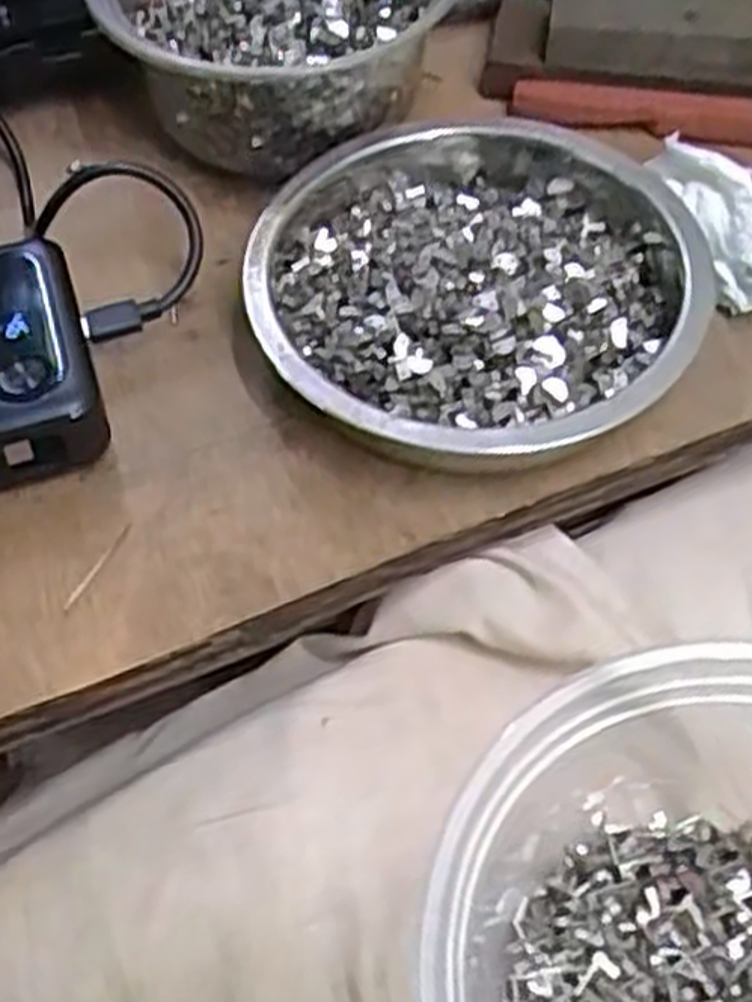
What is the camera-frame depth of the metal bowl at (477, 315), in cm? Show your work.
Edges: (242, 295), (716, 295)
Physical size parallel to the image plane ≈ 13.4 cm
Apparent size = 716 - 242 = 474 px
Focal length ≈ 1140 px
Distance = focal length * physical size / apparent size = 1140 * 13.4 / 474 = 32.2 cm
